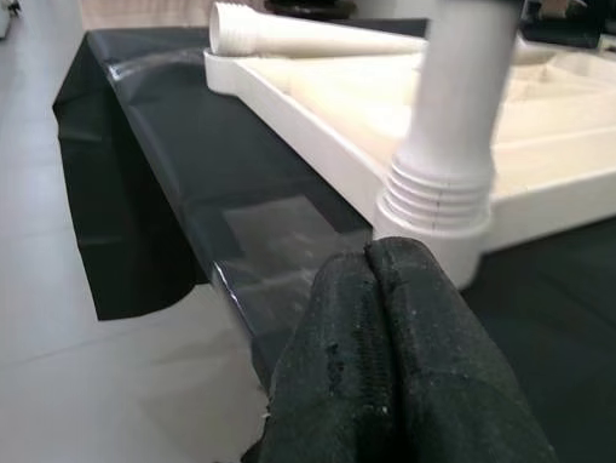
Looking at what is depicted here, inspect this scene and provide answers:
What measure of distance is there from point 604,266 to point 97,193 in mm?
730

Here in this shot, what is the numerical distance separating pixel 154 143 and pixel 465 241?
0.254 metres

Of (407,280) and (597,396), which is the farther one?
(597,396)

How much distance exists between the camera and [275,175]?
0.332 m

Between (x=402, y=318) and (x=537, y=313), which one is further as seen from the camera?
(x=537, y=313)

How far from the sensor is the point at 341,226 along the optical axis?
28.0 centimetres

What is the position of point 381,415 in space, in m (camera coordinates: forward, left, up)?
(0.060, -0.009, -0.022)

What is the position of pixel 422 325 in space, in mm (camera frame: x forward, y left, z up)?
(68, -16, -13)

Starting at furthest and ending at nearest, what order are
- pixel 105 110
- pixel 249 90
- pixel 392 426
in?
pixel 105 110
pixel 249 90
pixel 392 426

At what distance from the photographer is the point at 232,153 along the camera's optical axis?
35.8 cm

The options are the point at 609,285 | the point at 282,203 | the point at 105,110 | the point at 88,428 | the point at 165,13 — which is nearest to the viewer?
the point at 609,285

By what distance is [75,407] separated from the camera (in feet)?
3.075

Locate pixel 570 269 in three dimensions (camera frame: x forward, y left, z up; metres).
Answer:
(0.247, -0.137, -0.020)

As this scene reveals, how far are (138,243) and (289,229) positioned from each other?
629 mm

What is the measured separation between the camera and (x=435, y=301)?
72mm

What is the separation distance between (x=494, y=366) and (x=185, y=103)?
421 mm

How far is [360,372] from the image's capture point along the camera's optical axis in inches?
2.46

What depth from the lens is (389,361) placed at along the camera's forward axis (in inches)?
2.58

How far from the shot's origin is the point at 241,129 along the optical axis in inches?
15.61

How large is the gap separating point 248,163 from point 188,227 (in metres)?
0.078

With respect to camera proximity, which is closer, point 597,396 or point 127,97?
point 597,396

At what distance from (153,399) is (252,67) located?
0.736m

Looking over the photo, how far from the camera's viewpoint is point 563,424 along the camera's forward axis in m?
0.172
